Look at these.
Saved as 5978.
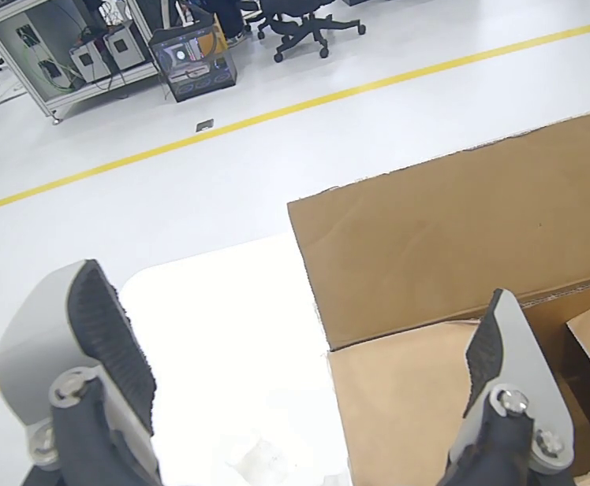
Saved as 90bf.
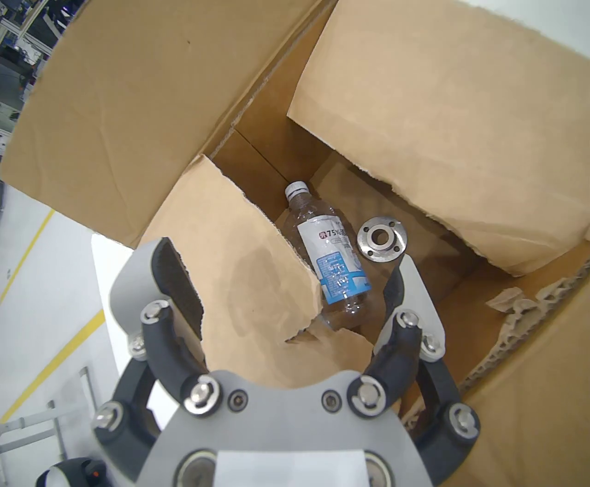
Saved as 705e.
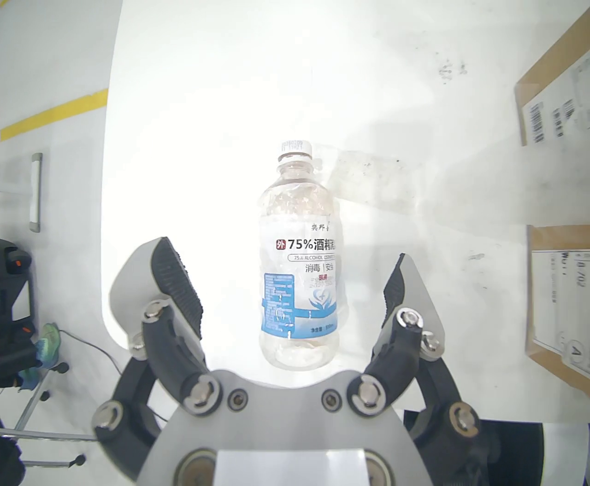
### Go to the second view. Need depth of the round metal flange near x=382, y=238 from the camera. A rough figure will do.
approximately 27 centimeters

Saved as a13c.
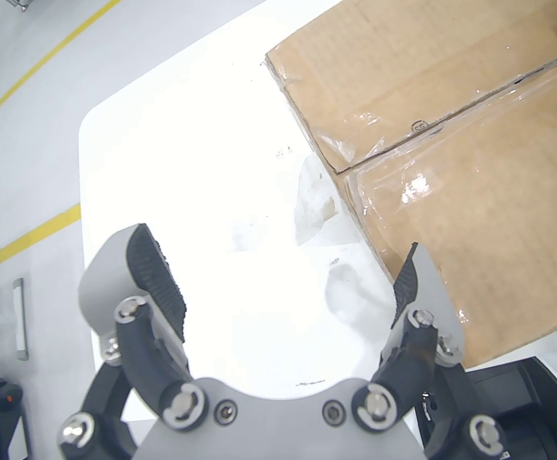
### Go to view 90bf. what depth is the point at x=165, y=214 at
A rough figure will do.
approximately 20 centimeters

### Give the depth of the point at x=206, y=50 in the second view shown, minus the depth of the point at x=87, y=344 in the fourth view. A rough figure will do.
-104 centimeters

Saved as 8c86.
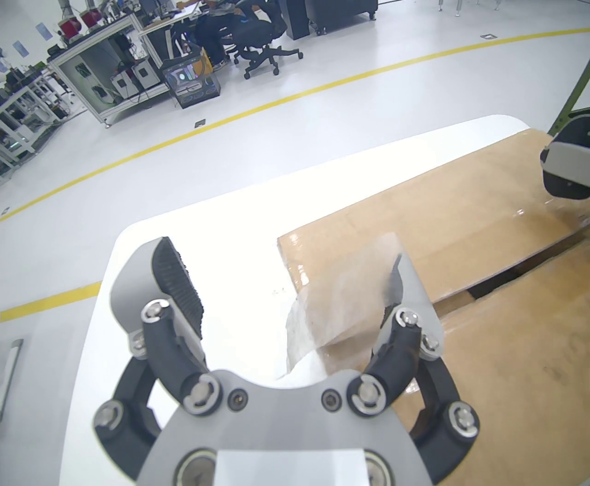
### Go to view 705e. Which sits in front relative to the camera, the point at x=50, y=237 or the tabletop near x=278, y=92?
the tabletop near x=278, y=92

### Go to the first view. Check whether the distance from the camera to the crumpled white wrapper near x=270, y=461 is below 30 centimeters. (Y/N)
N

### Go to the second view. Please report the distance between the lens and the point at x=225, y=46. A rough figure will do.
approximately 17 centimeters

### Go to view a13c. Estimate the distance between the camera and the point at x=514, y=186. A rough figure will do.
approximately 13 centimeters

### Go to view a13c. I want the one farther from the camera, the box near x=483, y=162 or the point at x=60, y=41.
the point at x=60, y=41

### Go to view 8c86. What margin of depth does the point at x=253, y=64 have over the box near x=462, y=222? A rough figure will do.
approximately 215 centimeters

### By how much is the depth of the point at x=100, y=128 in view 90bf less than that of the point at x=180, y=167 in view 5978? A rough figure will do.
196 centimeters

